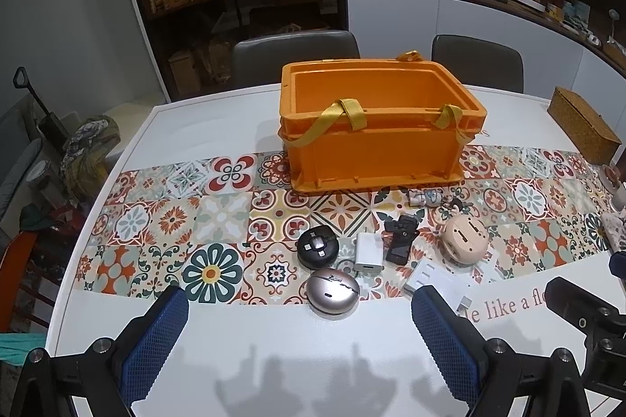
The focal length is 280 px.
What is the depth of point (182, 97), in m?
1.234
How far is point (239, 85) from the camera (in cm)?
73.2
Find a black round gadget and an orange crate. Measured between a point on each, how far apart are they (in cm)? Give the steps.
Black round gadget: pixel (316, 246), depth ≈ 34.2 cm
Orange crate: pixel (401, 147), depth ≈ 36.3 cm
Difference in the image plane ≈ 18.1 cm
Depth difference = 36.3 − 34.2 = 2.1 cm
Total distance = √(difference in the image plane² + depth difference²) = √(18.1² + 2.1²) = 18.2 cm
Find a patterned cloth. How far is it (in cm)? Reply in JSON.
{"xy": [217, 228], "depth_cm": 40.8}
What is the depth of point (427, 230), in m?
0.368
